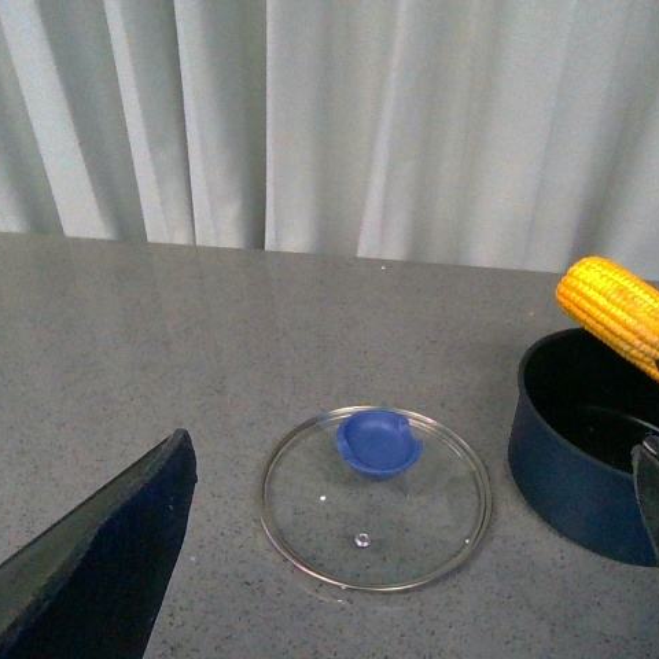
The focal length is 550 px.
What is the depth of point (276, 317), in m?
0.616
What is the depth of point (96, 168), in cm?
73.0
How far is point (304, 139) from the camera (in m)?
0.657
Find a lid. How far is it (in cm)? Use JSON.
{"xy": [391, 527], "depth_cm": 37.5}
